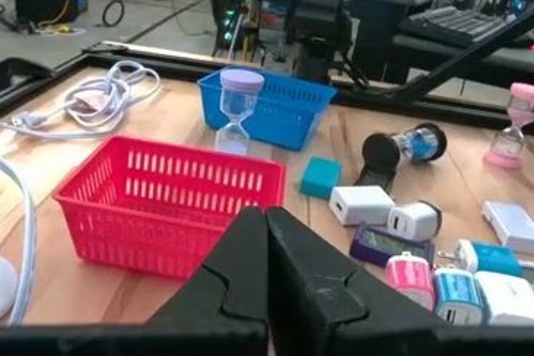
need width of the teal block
1.4 inches or so.

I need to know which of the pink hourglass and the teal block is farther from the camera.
Farther: the pink hourglass

